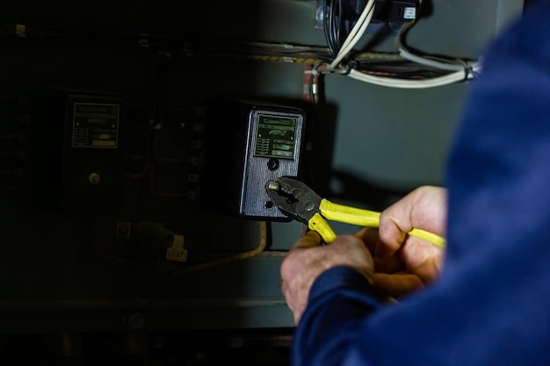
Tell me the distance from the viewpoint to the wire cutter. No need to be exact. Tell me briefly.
Its depth is about 1.1 metres.

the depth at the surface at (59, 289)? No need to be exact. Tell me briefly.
Approximately 1.2 metres.

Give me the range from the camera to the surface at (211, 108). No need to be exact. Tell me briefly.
That's 1.2 metres.

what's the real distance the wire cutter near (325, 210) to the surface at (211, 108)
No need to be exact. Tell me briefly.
Somewhere around 0.2 metres.

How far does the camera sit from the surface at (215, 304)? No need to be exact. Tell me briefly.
I'd say 1.2 metres.

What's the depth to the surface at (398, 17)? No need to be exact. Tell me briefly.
1.2 metres or so.

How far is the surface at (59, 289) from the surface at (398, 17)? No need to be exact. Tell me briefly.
Approximately 0.5 metres.

